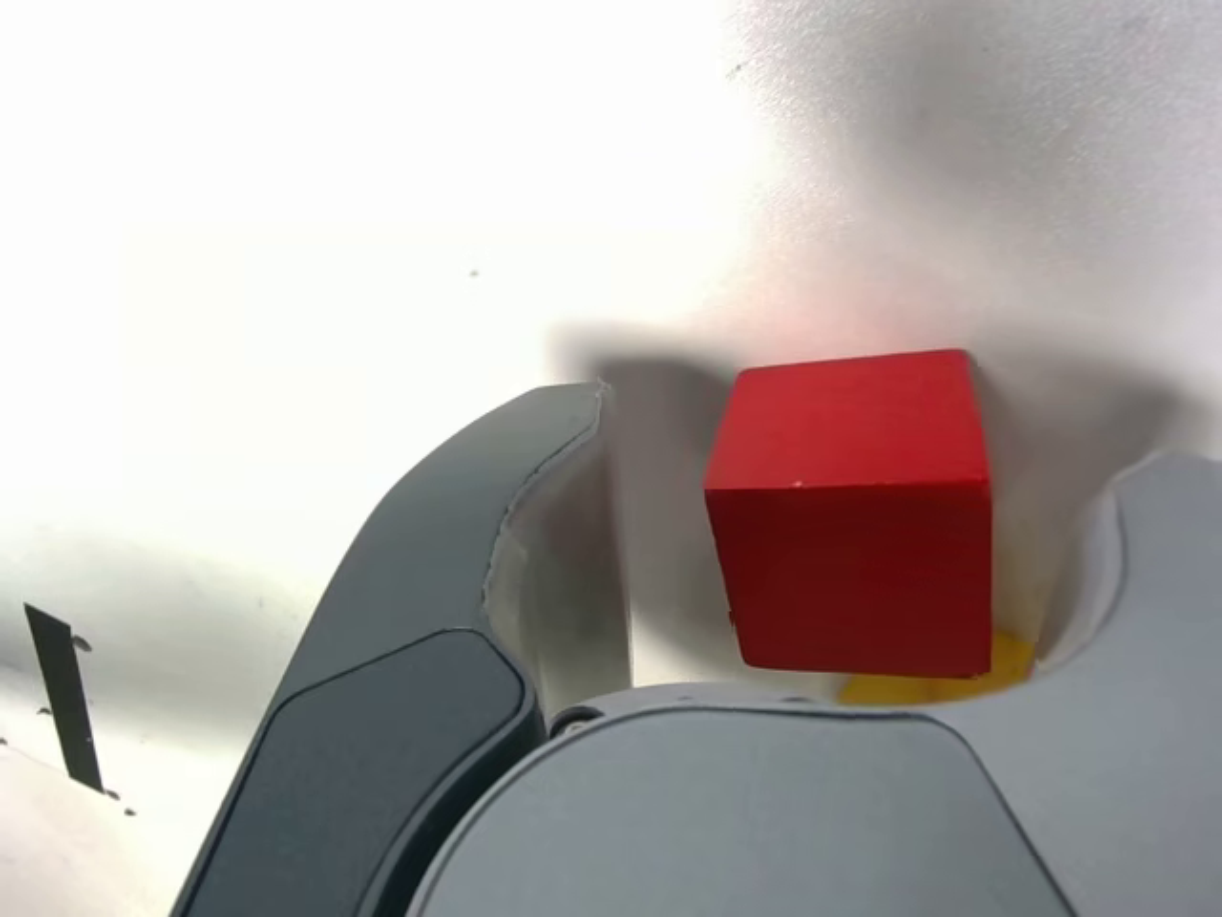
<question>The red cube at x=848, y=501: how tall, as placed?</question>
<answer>4.1 cm</answer>
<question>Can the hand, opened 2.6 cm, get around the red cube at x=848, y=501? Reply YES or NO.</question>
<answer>NO</answer>
